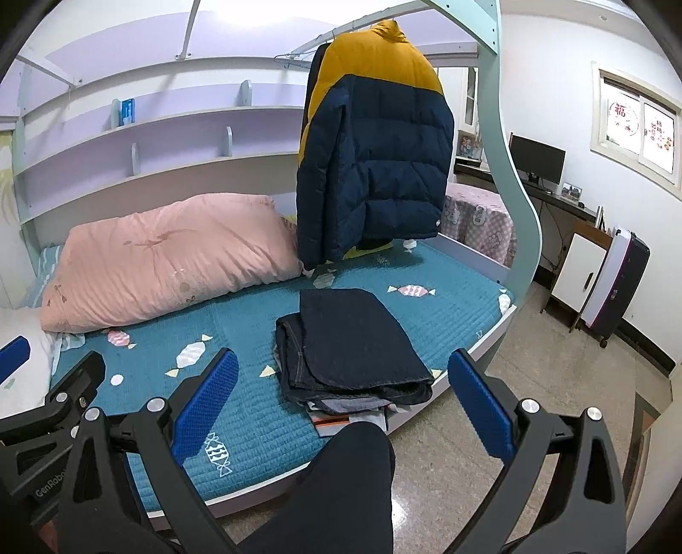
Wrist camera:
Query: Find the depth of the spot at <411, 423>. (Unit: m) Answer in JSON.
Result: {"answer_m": 0.876}
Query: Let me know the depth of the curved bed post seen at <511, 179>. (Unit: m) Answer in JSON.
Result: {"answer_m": 0.760}
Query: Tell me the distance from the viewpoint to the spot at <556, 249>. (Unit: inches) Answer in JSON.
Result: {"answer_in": 66.1}
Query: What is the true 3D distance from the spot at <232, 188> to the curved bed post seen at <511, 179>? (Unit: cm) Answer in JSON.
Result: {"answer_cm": 121.8}
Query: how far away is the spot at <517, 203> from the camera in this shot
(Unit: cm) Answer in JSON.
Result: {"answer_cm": 77.2}
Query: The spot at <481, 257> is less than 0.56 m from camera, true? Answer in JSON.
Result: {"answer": false}
